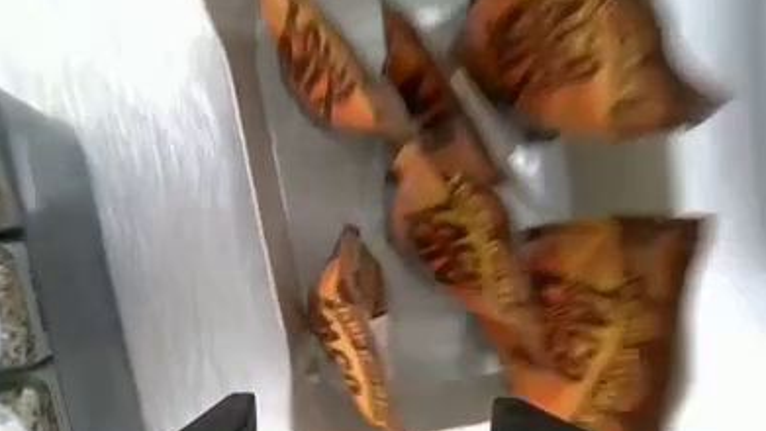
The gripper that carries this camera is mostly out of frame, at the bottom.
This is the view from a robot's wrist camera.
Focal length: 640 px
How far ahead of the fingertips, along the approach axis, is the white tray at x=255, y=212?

0.184 meters

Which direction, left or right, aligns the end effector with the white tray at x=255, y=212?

left

